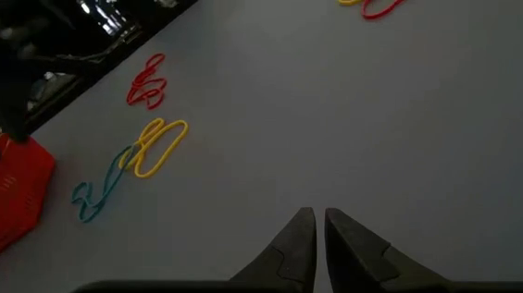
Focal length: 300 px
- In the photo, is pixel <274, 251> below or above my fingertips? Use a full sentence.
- In the photo, pixel <274, 251> is below the fingertips.
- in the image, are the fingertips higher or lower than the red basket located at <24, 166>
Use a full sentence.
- The fingertips are lower in the image.
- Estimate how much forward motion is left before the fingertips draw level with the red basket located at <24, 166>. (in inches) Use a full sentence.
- The forward offset of the red basket located at <24, 166> from the gripper's fingertips along the gripper's pointing direction is 8.7 inches.
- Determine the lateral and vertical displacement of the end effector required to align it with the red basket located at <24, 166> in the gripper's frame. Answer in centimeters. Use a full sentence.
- In the gripper's frame, pointing the fingers straight at the red basket located at <24, 166> calls for a shift of 31.5 centimeters to the left and 6.1 centimeters down.
